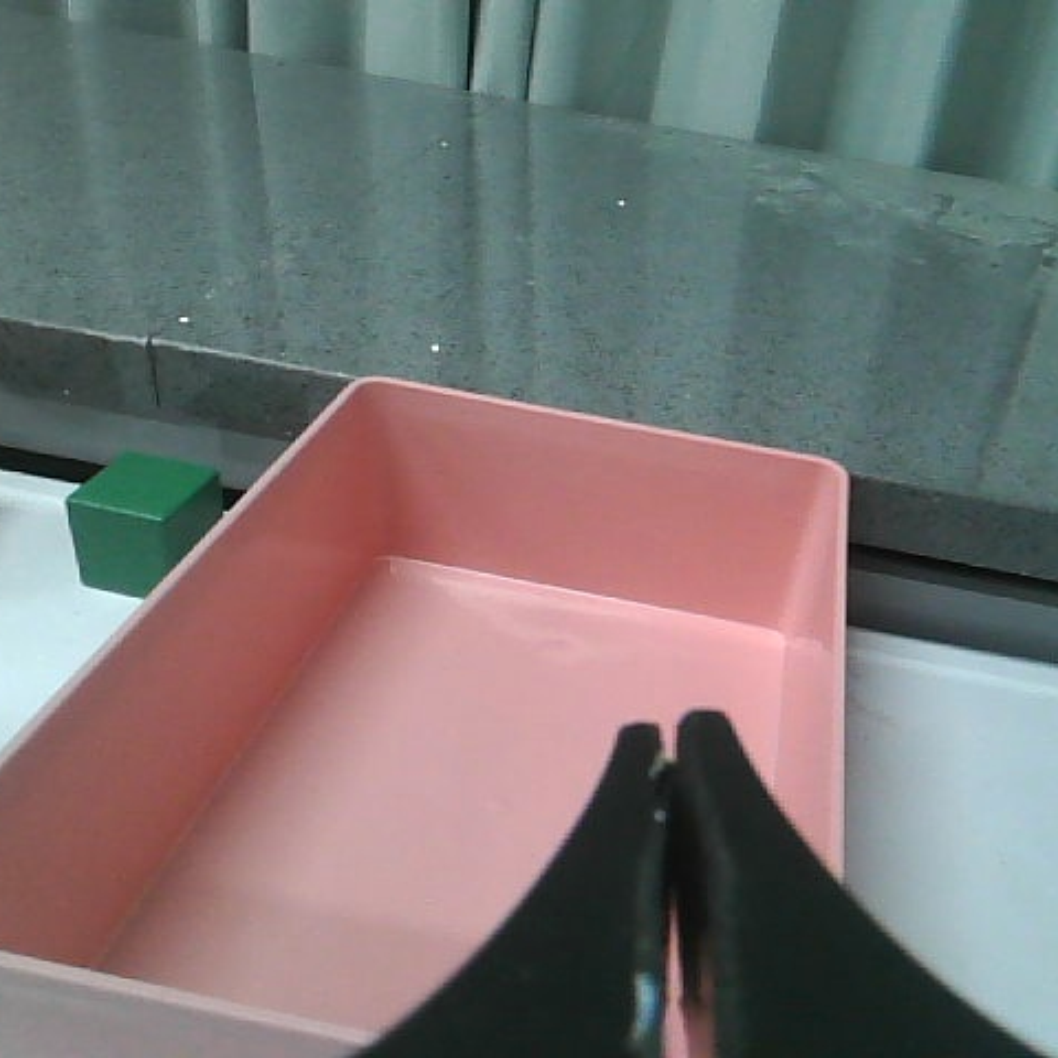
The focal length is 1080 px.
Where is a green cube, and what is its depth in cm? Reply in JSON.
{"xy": [146, 508], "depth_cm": 50.1}
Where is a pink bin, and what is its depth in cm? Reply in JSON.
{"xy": [254, 836], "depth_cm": 40.7}
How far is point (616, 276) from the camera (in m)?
0.706
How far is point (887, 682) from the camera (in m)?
0.543
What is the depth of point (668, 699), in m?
0.500
